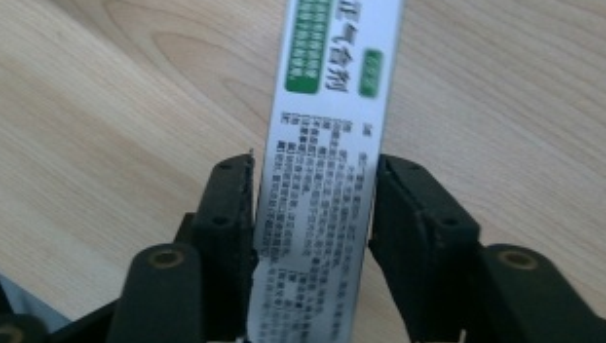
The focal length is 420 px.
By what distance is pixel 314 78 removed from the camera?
97mm

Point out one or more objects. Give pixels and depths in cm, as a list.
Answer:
- white box (334, 123): 9.8 cm

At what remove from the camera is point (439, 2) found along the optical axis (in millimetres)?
197

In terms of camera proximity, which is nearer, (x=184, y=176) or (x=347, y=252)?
(x=347, y=252)

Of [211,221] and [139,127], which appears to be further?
[139,127]

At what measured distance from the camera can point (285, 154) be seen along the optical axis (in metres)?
0.098

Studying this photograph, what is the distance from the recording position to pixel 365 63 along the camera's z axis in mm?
97

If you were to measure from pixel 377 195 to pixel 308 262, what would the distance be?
2.2cm

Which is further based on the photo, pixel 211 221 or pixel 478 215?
pixel 478 215

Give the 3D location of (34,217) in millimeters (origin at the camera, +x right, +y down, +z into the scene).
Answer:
(-127, 22, 192)

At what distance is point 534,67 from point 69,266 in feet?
0.774

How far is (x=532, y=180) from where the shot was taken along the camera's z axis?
20.1cm

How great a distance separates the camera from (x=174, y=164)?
0.194 m

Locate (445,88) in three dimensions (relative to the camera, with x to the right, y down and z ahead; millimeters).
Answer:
(65, -38, 198)

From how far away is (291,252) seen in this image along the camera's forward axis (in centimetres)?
9.8

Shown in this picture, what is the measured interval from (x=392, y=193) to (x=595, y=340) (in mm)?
43

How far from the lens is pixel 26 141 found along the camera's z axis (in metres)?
0.191

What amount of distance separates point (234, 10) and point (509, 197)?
0.154 m
